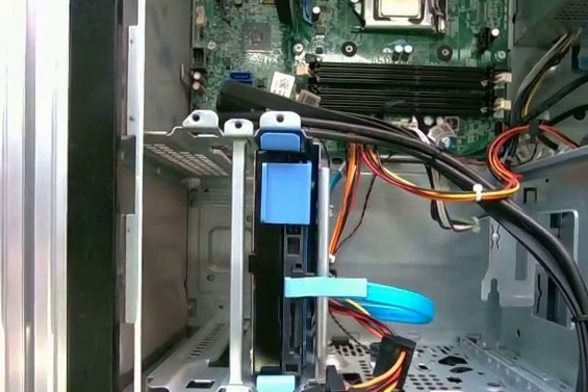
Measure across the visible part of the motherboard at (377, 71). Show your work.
Actual size: about 23.5 cm
Endpoints: (190, 71), (503, 71)
Apparent size = 503 - 190 = 313 px
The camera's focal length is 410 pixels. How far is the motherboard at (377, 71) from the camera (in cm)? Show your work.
Distance = focal length * actual size / apparent size = 410 * 23.5 / 313 = 30.8 cm
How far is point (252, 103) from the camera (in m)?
0.251
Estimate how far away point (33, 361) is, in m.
0.171
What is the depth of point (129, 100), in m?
0.164
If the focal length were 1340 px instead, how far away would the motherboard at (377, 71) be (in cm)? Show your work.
Distance = focal length * actual size / apparent size = 1340 * 23.5 / 313 = 100.6 cm
